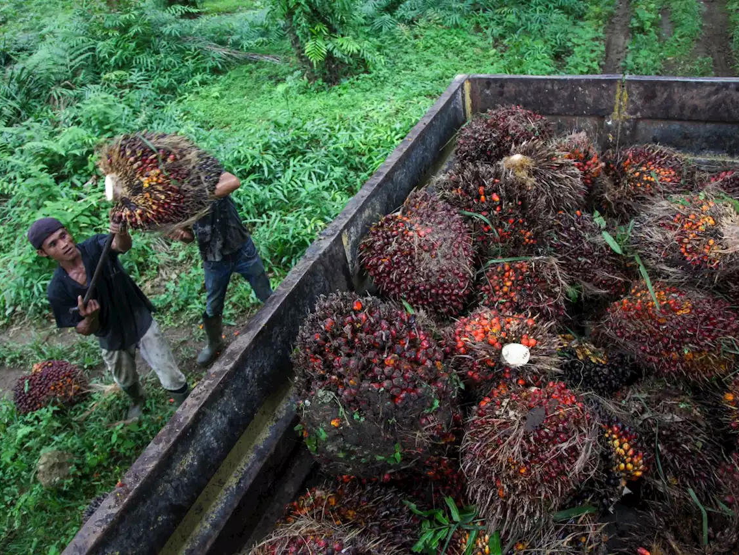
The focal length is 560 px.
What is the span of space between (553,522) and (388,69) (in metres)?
7.00

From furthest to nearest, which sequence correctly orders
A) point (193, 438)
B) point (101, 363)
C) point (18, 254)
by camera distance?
point (18, 254), point (101, 363), point (193, 438)

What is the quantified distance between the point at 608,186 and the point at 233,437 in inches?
95.4

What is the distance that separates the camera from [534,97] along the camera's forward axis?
13.3 feet

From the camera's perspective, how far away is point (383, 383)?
6.39 ft

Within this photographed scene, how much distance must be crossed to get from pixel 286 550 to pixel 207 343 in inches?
117

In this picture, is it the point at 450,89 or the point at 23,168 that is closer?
the point at 450,89

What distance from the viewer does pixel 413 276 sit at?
102 inches

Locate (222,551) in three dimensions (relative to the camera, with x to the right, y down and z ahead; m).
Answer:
(-0.53, 0.99, 2.01)

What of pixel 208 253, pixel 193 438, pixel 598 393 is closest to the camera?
pixel 193 438

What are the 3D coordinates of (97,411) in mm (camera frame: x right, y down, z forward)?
(-2013, 992, 4103)

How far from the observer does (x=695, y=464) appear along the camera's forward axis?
212cm

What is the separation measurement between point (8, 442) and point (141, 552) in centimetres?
282

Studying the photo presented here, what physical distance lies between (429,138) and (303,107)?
3690mm

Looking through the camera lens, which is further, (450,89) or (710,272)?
(450,89)

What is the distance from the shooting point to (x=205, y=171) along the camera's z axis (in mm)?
2714

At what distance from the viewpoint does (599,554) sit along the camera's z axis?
2.02 m

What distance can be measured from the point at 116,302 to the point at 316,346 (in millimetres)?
2002

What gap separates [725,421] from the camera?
85.9 inches

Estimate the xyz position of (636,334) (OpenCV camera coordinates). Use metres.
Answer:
(1.16, 0.25, 2.41)

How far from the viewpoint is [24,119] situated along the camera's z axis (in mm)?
7530

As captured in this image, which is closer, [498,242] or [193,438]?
[193,438]

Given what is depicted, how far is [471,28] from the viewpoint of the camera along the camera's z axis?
888cm
